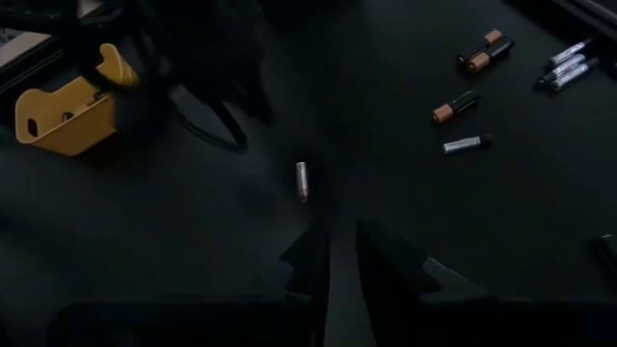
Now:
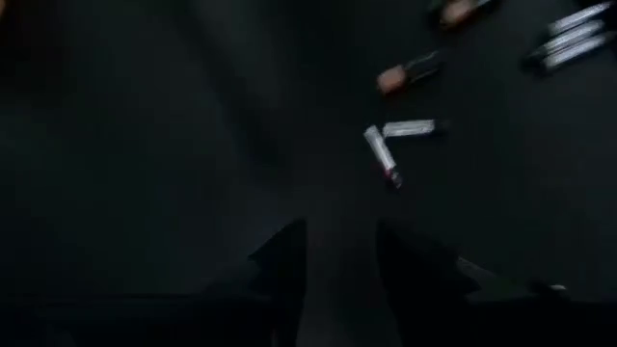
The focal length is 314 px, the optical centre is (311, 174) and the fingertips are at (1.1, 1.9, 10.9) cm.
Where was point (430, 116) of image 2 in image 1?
[476, 134]
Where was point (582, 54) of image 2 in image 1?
[579, 75]
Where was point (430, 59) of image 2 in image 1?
[467, 95]
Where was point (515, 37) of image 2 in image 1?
[526, 71]
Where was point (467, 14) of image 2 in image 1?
[486, 62]
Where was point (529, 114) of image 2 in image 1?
[551, 121]
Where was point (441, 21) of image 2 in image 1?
[468, 69]
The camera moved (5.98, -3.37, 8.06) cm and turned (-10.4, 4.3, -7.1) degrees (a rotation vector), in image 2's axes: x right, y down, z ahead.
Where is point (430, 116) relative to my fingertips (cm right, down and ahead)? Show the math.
In image 1: (476, 134)
Lens distortion: small, but the shift is too small to rely on once the turn is undone
Depth by eye ~ 21.9 cm
Right of the camera = (x - centre x) * depth / focal length = (430 - 311) * 21.9 / 314 = 8.3 cm
Down from the camera = (y - centre y) * depth / focal length = (116 - 174) * 21.9 / 314 = -4.0 cm
From the fingertips = (right, down, depth) - fingertips = (8.3, -4.0, 21.9) - (1.1, 1.9, 10.9) = (7.2, -5.9, 11.0) cm
Would the fingertips close on that exact spot? no
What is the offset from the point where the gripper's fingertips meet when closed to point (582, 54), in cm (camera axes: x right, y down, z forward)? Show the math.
In image 1: (579, 75)
Lens distortion: small, but the shift is too small to rely on once the turn is undone
Depth by eye ~ 20.8 cm
Right of the camera ~ 18.3 cm
Down from the camera ~ -8.1 cm
From the fingertips = (right, down, depth) - fingertips = (18.3, -8.1, 20.8) - (1.1, 1.9, 10.9) = (17.2, -10.0, 9.9) cm
Would the fingertips close on that exact spot? no
